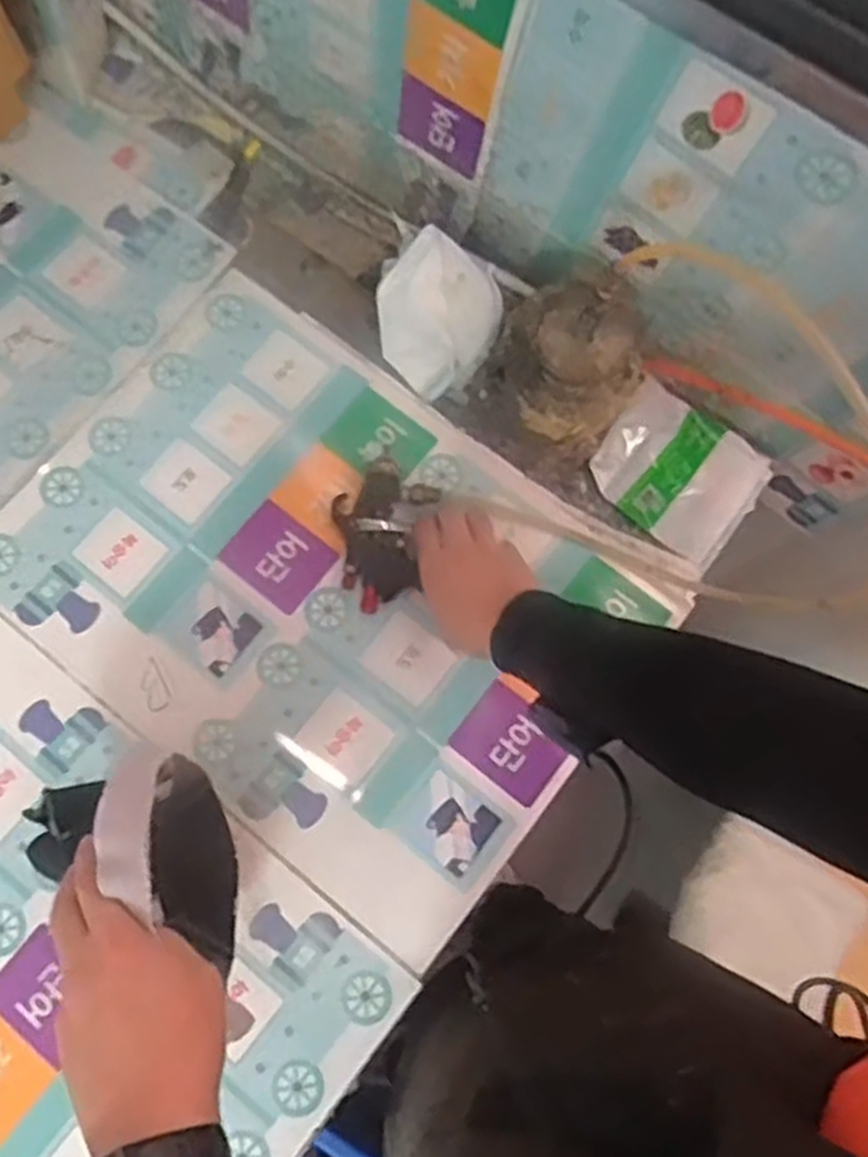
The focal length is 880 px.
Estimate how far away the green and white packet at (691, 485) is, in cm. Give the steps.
Edges: (612, 424), (743, 521)
True span ≈ 15.0 cm
Span in the image = √((743 − 612)² + (521 − 424)²) = 163 px
Distance from the camera = focal length × true span / span in the image = 880 × 15.0 / 163 = 81.0 cm
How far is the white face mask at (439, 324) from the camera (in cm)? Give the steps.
Edges: (479, 261), (392, 368)
True span ≈ 12.9 cm
Span in the image = √((479 − 392)² + (368 − 261)²) = 138 px
Distance from the camera = focal length × true span / span in the image = 880 × 12.9 / 138 = 82.3 cm
